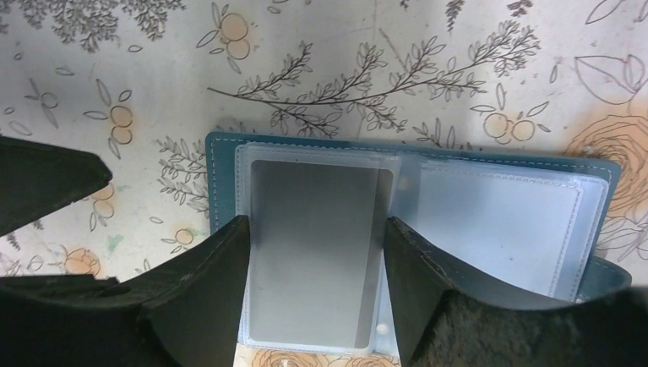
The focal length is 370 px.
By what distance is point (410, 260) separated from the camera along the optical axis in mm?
106

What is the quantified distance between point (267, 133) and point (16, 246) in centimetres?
14.2

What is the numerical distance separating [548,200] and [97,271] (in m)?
0.204

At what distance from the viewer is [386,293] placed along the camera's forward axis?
159 millimetres

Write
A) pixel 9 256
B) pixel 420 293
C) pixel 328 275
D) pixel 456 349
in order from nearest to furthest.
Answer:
pixel 456 349, pixel 420 293, pixel 328 275, pixel 9 256

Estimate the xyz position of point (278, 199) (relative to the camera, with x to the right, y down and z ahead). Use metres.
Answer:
(-0.018, 0.006, 0.143)

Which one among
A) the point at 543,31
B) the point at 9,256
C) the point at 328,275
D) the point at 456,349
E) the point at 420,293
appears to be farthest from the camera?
the point at 9,256

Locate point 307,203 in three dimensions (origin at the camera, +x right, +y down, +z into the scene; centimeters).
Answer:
(-0.7, 0.8, 14.2)

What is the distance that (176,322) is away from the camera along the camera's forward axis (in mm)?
72

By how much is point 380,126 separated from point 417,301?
0.070 m

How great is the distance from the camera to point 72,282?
0.273ft

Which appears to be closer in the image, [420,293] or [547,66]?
[420,293]

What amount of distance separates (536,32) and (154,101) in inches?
5.74

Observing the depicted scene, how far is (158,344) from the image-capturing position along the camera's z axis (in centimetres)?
6.4

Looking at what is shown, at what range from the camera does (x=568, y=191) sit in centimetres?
13.7

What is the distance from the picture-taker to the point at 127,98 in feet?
0.481

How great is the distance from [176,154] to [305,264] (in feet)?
0.234

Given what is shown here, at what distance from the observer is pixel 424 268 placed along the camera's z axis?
0.304 feet

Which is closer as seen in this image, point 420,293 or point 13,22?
point 420,293

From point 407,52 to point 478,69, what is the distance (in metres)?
0.027

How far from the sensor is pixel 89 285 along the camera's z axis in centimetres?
8.4

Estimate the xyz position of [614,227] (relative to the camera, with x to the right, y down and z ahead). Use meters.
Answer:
(0.118, 0.018, 0.148)

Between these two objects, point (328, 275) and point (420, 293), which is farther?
point (328, 275)
